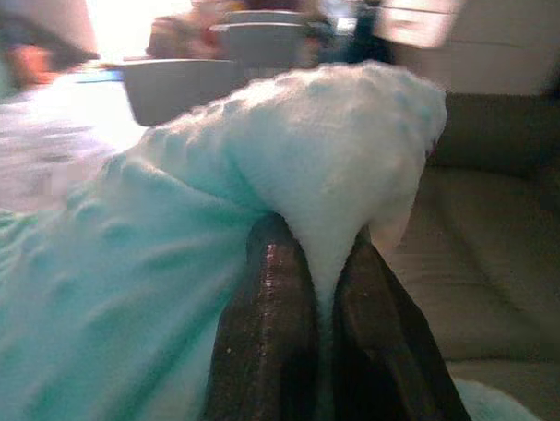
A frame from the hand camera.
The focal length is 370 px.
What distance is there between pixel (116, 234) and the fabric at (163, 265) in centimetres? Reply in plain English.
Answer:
Around 1.9 cm.
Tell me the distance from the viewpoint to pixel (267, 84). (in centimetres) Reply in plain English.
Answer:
The camera is 11.4 cm from pixel (267, 84).
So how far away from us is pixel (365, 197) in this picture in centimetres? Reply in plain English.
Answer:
It's roughly 7.8 cm from the lens.
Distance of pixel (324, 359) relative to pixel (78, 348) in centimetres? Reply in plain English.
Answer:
That's roughly 5.4 cm.
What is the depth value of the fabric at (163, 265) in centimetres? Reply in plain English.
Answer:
Close to 9.6 cm.
